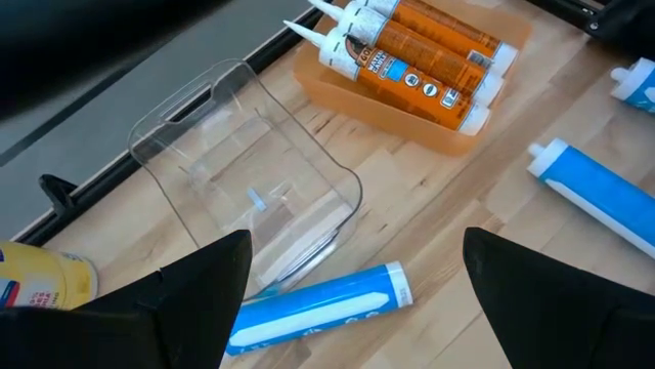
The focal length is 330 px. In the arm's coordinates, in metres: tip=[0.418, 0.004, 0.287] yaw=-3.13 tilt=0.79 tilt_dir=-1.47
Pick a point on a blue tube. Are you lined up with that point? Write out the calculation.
Blue tube: pixel (366, 293)
Where the gripper would land, going straight down: (363, 310)
Error right in the image ≈ 0.004 m
Error up in the image ≈ 0.015 m
Image right, in the arm's axes = (cos(yaw), sin(yaw)) = (cos(-3.13), sin(-3.13)) = (-1.000, -0.012)
Image up, in the arm's axes = (-sin(yaw), cos(yaw)) = (0.012, -1.000)
Move = error right · image right + error up · image up = 0.004 · (-1.000, -0.012) + 0.015 · (0.012, -1.000) = (-0.004, -0.015) m
New position = tip + move = (0.418, 0.004) + (-0.004, -0.015) = (0.414, -0.011) m
Length of the move = √((-0.004)² + (-0.015)²) = 0.016 m
Lined up (within 0.02 m)? 0.016 < 0.02, so yes
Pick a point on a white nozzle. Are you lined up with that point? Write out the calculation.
White nozzle: pixel (314, 37)
Where the gripper would land, going straight down: (363, 310)
Error right in the image ≈ -0.051 m
Error up in the image ≈ 0.336 m
Image right, in the arm's axes = (cos(yaw), sin(yaw)) = (cos(-3.13), sin(-3.13)) = (-1.000, -0.012)
Image up, in the arm's axes = (-sin(yaw), cos(yaw)) = (0.012, -1.000)
Move = error right · image right + error up · image up = -0.051 · (-1.000, -0.012) + 0.336 · (0.012, -1.000) = (0.055, -0.335) m
New position = tip + move = (0.418, 0.004) + (0.055, -0.335) = (0.473, -0.331) m
Length of the move = √(0.055² + (-0.335)²) = 0.339 m
Lined up (within 0.02 m)? 0.339 ≥ 0.02, so no
